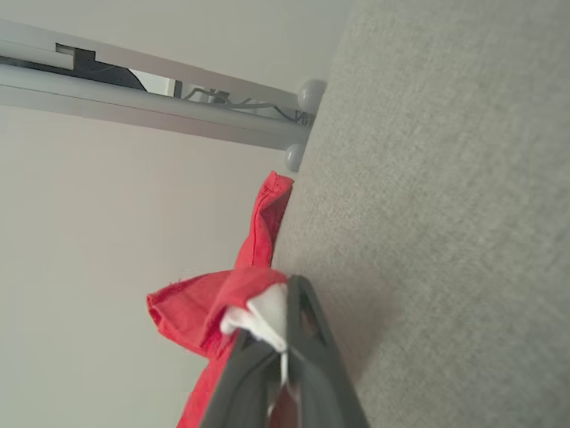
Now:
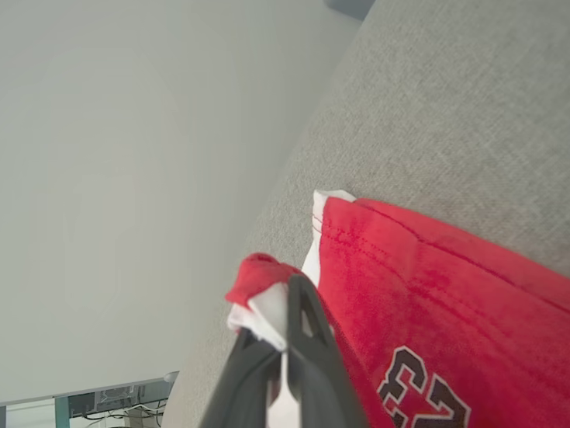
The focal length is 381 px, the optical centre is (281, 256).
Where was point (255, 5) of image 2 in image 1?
[210, 190]
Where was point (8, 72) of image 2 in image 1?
[10, 267]
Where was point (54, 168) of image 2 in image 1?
[51, 339]
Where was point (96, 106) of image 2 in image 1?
[86, 282]
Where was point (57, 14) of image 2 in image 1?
[50, 220]
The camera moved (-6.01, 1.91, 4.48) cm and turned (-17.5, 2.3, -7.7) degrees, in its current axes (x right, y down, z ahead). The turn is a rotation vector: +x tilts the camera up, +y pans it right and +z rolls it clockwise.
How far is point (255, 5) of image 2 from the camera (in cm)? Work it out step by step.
In image 1: (210, 190)
Lens distortion: small
With the camera's turn undone = (210, 190) rotated by (17.5, -2.3, 7.7) degrees = (204, 47)
Shift in x = 204 - 255 = -51 px
Pixels from centre = 204 - 281 = -77 px
Depth = (focal length × move right - pixels from centre × move ahead) / shift = (381 × (-6.01) - (-77) × 4.48) / (-51) = (-2289.81 - (-344.96)) / (-51) = -1944.85 / (-51) = 38.1 cm
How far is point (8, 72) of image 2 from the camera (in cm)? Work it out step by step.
In image 1: (10, 267)
Lens distortion: too large to triangulate
Estimated depth ≈ 37.8 cm
